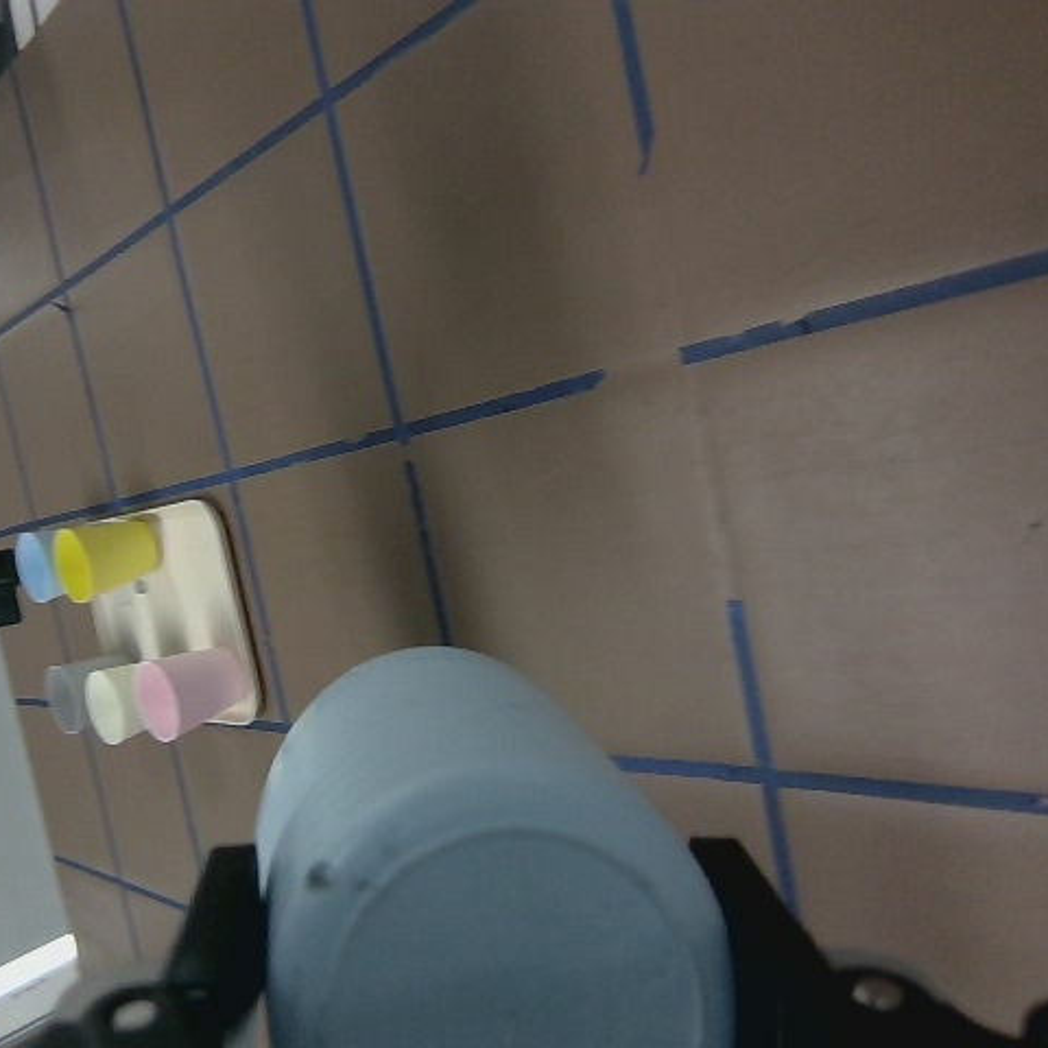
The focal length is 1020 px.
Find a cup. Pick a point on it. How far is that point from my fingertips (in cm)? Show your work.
Where the fingertips would meet: pixel (472, 889), depth: about 16.0 cm
Cup: pixel (99, 557), depth: about 99.5 cm
Forward = object depth - fingertip depth = 99.5 - 16.0 = 83.5 cm
Right of the fingertips: about -30.4 cm
Down from the fingertips: about -2.5 cm
Distance = sqrt(forward^2 + right^2 + down^2) = sqrt(83.5^2 + (-30.4)^2 + (-2.5)^2) = 88.9 cm
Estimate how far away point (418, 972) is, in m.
0.13
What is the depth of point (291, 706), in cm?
92.9
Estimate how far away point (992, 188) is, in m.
0.42
